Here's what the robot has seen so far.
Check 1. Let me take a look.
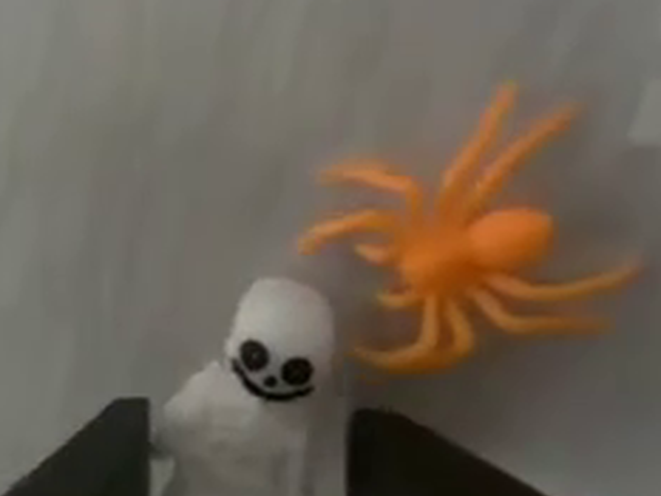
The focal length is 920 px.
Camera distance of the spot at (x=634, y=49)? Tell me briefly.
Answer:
Around 0.098 m.
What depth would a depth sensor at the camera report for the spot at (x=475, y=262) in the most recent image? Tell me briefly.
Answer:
Around 0.104 m.
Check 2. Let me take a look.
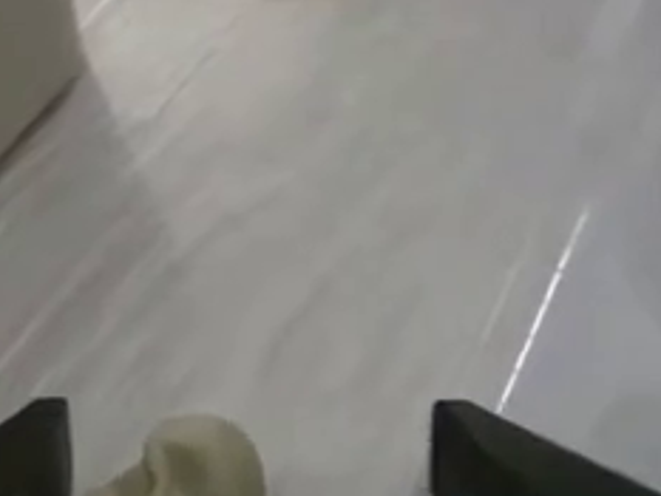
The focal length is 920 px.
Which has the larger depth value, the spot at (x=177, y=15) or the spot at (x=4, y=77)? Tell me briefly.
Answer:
The spot at (x=177, y=15), I'd say.
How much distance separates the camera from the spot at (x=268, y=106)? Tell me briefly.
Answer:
The spot at (x=268, y=106) sits about 0.166 m away.
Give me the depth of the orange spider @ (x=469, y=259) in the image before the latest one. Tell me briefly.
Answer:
Its depth is about 0.104 m.
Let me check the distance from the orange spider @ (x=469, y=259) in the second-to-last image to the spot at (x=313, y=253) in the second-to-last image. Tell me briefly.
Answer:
I get 0.017 m.
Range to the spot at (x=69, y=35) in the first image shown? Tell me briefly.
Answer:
About 0.102 m.
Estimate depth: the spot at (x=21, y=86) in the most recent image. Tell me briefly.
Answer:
0.158 m or so.
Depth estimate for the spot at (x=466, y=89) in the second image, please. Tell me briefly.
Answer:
That's 0.164 m.
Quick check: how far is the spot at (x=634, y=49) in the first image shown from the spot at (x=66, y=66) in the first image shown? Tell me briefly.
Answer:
Somewhere around 0.060 m.
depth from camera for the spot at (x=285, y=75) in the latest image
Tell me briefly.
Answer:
Roughly 0.173 m from the viewpoint.
